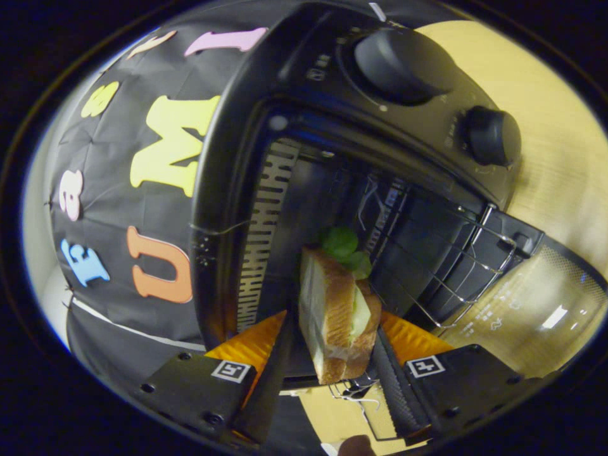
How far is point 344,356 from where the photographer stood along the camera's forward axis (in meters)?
0.091

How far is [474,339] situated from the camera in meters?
0.103

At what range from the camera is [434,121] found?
0.213 feet

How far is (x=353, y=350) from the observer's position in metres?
0.092

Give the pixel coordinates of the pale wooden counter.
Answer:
(569, 145)

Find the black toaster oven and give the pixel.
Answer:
(296, 126)

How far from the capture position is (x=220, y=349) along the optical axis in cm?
7.9

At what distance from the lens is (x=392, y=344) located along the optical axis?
78 millimetres

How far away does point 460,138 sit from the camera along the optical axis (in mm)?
70
